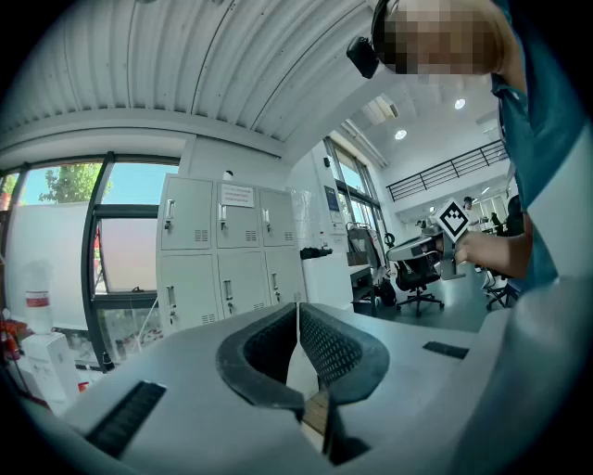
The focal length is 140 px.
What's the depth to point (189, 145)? Approx. 1.132 m
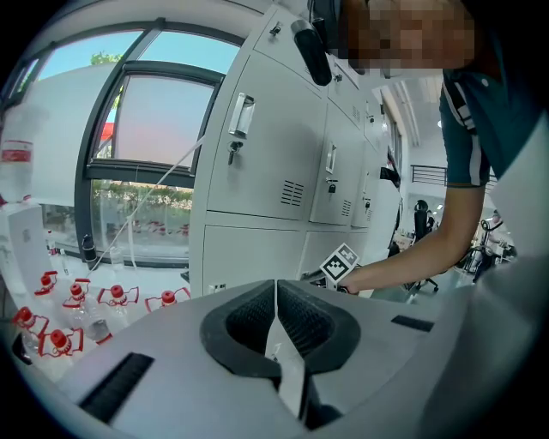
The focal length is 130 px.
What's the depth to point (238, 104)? Approx. 0.226 m
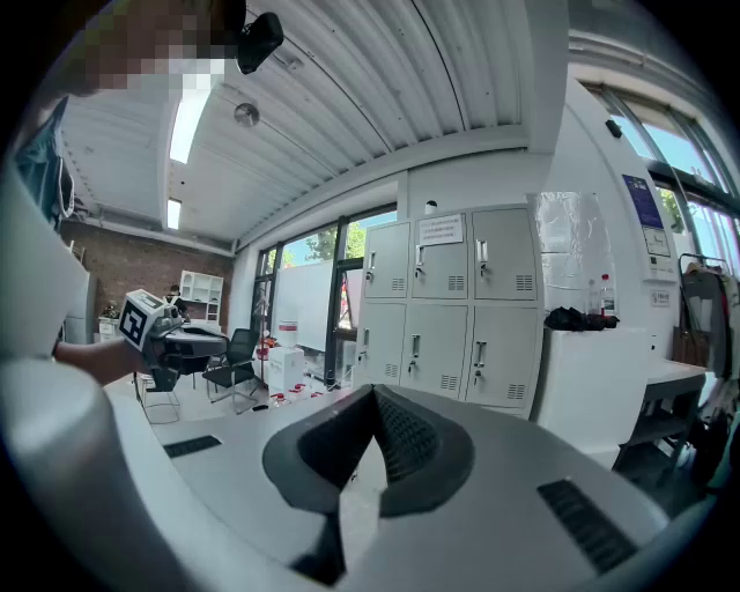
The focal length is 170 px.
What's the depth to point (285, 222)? Approx. 2.706 m
